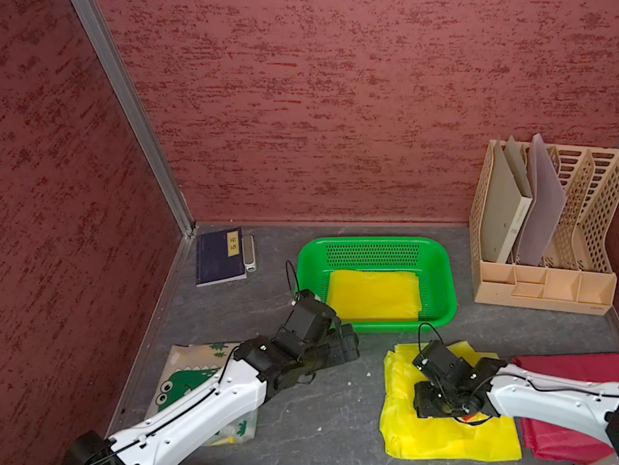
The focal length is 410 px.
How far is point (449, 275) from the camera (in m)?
0.997
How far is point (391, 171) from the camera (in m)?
1.121
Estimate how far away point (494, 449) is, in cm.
82.9
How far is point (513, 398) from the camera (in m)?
0.576
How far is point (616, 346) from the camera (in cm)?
101.0
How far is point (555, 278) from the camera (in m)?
1.018
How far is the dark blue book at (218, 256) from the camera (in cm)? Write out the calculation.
Physical size ≈ 13.1 cm
Edges: (195, 261), (242, 252)
Apparent size = sqrt((242 - 195)^2 + (261 - 252)^2) = 48 px
Distance = focal length * physical size / apparent size = 410 * 13.1 / 48 = 111.9 cm
